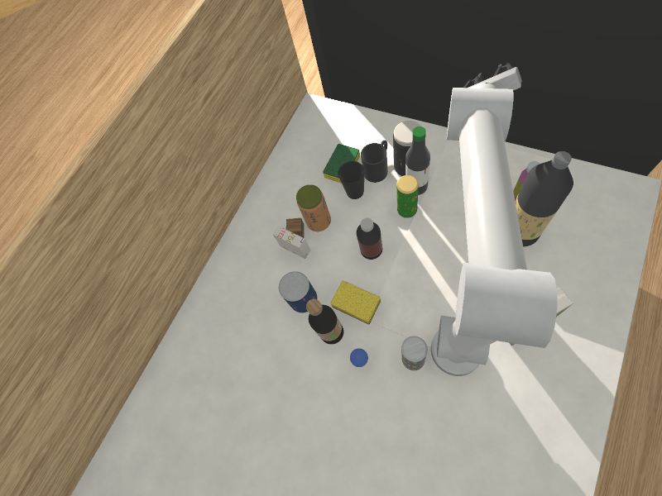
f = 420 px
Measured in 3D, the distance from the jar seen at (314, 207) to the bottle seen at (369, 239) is 16.0 cm.
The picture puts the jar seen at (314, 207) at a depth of 104.7 cm.
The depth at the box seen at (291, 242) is 107.7 cm.
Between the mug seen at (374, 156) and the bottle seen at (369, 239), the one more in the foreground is the bottle.
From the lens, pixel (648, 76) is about 96.8 cm away.
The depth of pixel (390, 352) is 100.2 cm.
